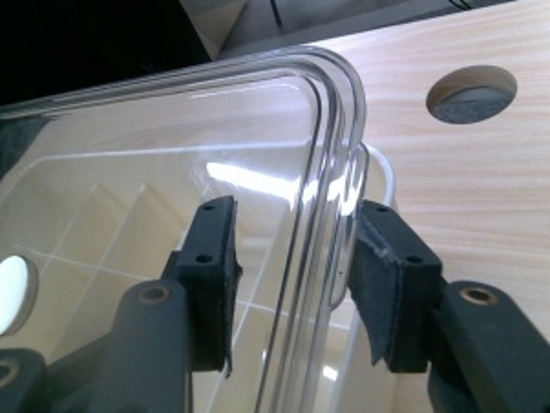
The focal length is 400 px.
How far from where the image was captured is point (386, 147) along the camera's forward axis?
25.1cm

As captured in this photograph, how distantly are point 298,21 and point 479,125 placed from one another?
1.61m

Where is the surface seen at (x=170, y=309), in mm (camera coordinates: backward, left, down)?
(-63, 17, 17)

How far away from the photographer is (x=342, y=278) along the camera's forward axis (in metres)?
0.10

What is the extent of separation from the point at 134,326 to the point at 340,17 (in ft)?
5.50

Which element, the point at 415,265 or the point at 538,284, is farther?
the point at 538,284

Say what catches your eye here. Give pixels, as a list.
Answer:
- lid [145,152]

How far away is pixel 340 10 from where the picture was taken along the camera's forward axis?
1.56 m

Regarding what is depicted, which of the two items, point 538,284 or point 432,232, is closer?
point 538,284

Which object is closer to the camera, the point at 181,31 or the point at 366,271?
the point at 366,271

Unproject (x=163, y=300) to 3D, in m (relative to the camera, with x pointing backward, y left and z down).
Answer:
(-0.066, 0.019, 0.016)

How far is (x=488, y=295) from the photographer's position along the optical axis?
0.240 ft

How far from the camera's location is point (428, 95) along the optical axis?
0.855 feet

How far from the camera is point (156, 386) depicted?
0.05 meters

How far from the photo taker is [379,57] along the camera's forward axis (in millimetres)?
302

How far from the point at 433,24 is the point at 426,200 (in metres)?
0.15

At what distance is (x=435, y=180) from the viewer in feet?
0.73
